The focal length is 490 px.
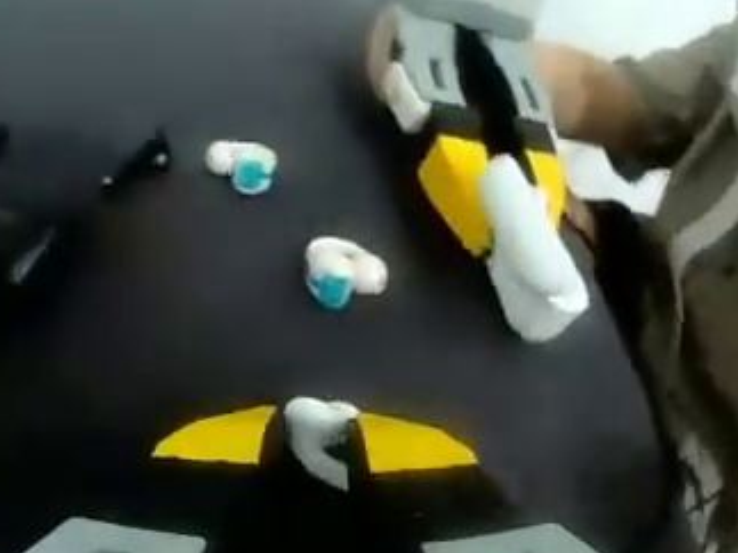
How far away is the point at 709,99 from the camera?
1.087ft

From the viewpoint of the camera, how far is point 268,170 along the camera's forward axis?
182 millimetres

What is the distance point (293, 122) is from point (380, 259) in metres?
0.091

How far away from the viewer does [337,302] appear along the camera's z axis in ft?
0.512

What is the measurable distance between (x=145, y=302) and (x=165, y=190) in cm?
5.3

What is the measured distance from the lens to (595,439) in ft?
0.508

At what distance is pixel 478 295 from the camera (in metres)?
0.185

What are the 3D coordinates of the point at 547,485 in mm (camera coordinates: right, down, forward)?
(58, 68, 138)

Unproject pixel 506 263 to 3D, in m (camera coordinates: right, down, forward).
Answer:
(0.047, -0.003, 0.163)

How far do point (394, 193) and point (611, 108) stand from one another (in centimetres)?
29.0

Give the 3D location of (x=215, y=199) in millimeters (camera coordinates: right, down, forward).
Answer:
(-58, -28, 175)

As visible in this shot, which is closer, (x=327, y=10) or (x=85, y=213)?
(x=85, y=213)

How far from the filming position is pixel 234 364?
0.135 meters

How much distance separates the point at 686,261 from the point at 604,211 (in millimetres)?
127

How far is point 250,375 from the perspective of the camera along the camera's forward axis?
0.440 ft

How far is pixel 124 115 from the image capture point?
19.0 centimetres

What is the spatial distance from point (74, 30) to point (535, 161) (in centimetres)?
27.4

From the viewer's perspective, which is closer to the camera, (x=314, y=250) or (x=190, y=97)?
(x=314, y=250)

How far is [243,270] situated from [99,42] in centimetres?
18.8

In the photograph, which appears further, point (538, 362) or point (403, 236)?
point (403, 236)

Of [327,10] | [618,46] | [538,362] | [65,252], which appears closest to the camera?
[65,252]

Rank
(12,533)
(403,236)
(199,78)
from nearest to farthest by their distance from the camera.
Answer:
(12,533), (403,236), (199,78)

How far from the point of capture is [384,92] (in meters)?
0.218
